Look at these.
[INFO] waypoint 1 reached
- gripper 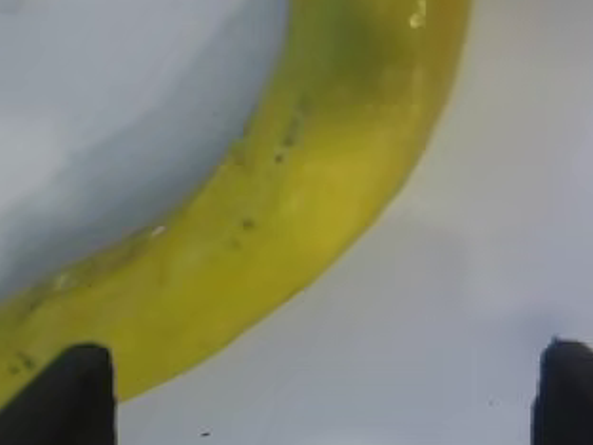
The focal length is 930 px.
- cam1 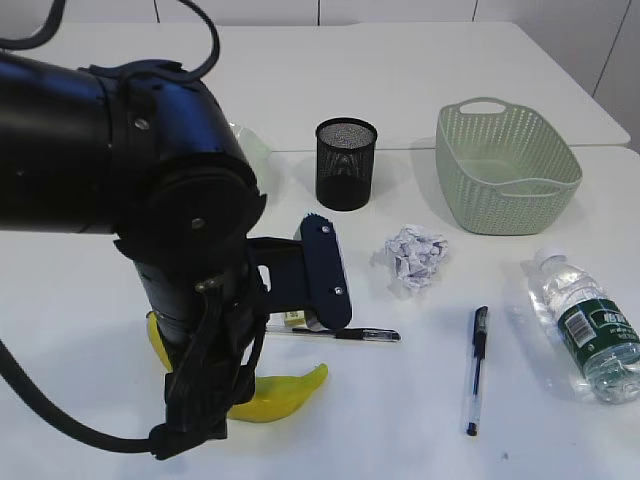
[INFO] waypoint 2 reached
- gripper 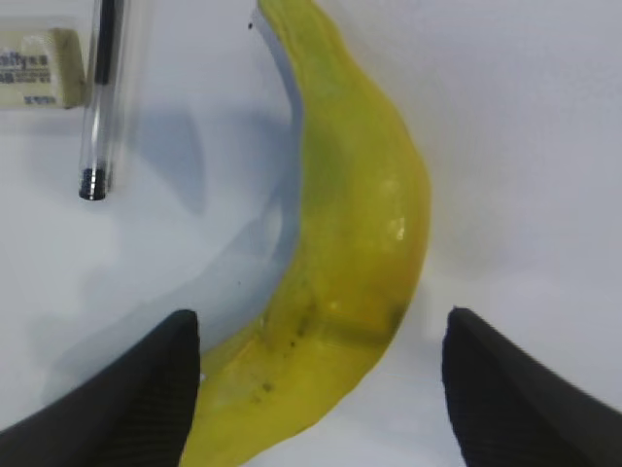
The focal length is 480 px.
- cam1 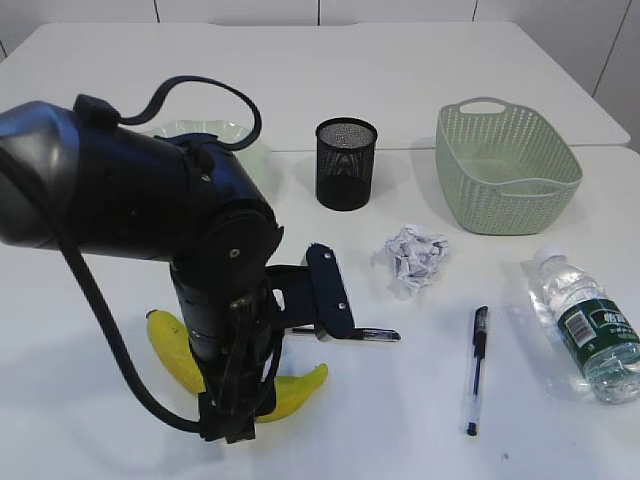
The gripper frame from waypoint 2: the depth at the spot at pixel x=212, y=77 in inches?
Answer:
5.6
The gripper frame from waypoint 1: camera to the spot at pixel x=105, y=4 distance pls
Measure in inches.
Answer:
8.4
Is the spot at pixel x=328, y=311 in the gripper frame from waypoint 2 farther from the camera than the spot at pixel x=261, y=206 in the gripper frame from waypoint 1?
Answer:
No.
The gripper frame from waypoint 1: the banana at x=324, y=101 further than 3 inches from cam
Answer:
Yes.
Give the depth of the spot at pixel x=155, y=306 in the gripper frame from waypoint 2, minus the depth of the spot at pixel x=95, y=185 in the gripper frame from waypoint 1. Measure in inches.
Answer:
-2.4
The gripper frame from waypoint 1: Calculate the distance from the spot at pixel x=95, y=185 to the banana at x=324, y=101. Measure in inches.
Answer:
3.4
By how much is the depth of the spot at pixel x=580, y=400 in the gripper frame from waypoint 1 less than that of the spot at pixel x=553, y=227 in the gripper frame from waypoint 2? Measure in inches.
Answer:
1.6
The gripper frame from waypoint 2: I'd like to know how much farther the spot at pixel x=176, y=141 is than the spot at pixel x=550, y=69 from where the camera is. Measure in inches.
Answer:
0.9
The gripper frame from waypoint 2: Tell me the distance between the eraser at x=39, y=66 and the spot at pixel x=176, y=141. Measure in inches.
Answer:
1.7
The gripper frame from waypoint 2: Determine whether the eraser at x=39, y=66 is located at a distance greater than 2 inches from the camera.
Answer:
Yes.
